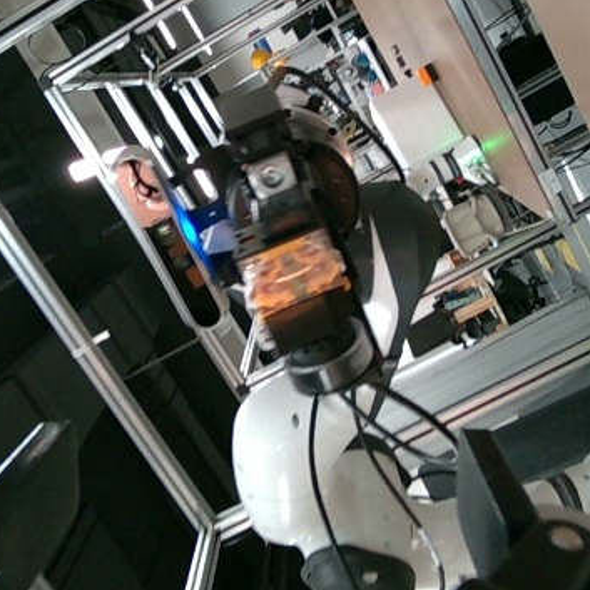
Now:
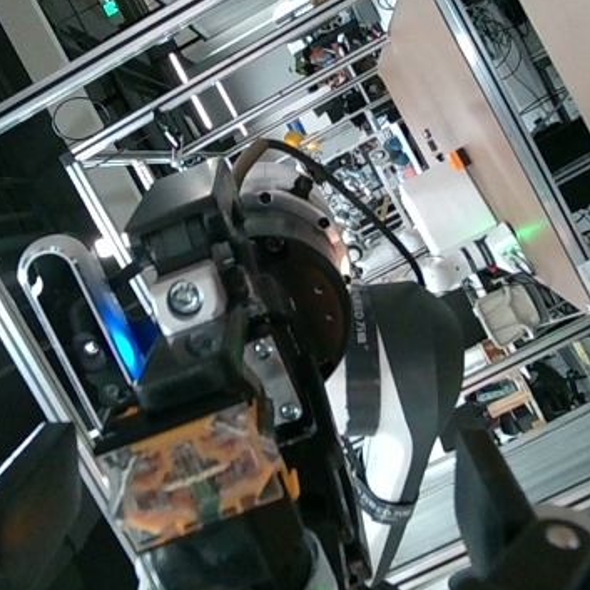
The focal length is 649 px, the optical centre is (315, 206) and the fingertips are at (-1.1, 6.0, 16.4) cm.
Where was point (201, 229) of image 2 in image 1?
[274, 132]
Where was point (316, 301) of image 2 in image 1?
[335, 187]
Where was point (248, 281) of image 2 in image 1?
[305, 166]
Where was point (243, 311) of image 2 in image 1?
[306, 184]
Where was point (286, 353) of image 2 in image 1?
[320, 219]
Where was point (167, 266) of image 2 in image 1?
[256, 156]
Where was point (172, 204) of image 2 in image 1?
[256, 115]
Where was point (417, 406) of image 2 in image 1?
[402, 277]
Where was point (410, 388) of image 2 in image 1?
[397, 262]
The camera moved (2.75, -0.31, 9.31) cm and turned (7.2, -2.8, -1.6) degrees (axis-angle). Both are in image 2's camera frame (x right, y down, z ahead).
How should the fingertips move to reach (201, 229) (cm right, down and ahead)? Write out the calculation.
Same point in image 1: (274, 132)
Lens distortion: small
With the camera's turn undone = (274, 132) rotated by (-7.2, 2.8, 1.6) degrees = (307, 213)
Parallax in x = 307 - 201 = 106 px
Pixels from centre = 307 - 315 = -8 px
Depth = (focal length * move right - pixels from centre * move ahead) / parallax = (649 * 2.75 - (-8) * 9.31) / 106 = (1784.75 - (-74.48)) / 106 = 1859.23 / 106 = 17.5 cm
Right of the camera = (x - centre x) * depth / focal length = (201 - 315) * 17.5 / 649 = -3.1 cm
Down from the camera = (y - centre y) * depth / focal length = (229 - 206) * 17.5 / 649 = 0.6 cm
Offset = (right, down, depth) - fingertips = (-3.1, 0.6, 17.5) - (-1.1, 6.0, 16.4) = (-2.0, -5.4, 1.1) cm
Between the fingers? no
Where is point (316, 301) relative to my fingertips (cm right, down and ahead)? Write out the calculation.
Same point in image 1: (335, 187)
Lens distortion: small
With the camera's turn undone = (335, 187) rotated by (-7.2, 2.8, 1.6) degrees = (366, 270)
Parallax in x = 366 - 316 = 50 px
Pixels from centre = 366 - 315 = 51 px
Depth = (focal length * move right - pixels from centre * move ahead) / parallax = (649 * 2.75 - 51 * 9.31) / 50 = (1784.75 - 474.81) / 50 = 1309.94 / 50 = 26.2 cm
Right of the camera = (x - centre x) * depth / focal length = (316 - 315) * 26.2 / 649 = 0.0 cm
Down from the camera = (y - centre y) * depth / focal length = (301 - 206) * 26.2 / 649 = 3.8 cm
Offset = (right, down, depth) - fingertips = (0.0, 3.8, 26.2) - (-1.1, 6.0, 16.4) = (1.1, -2.2, 9.8) cm
Between the fingers? no
